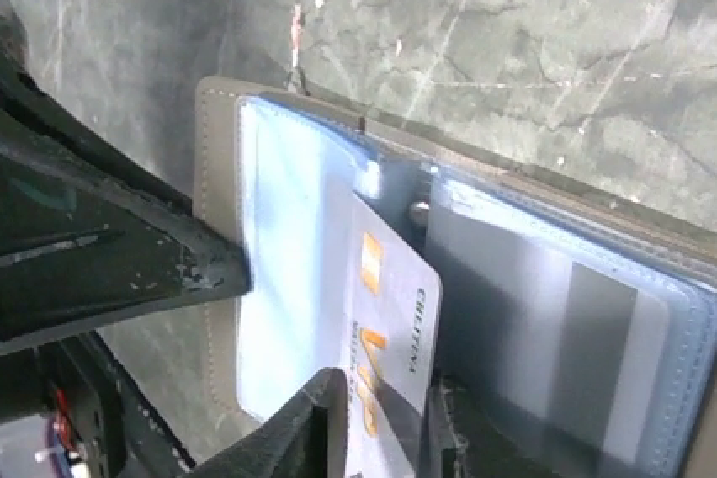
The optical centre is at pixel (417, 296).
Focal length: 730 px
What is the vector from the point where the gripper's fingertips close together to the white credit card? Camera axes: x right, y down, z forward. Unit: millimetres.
[1, -21, -4]

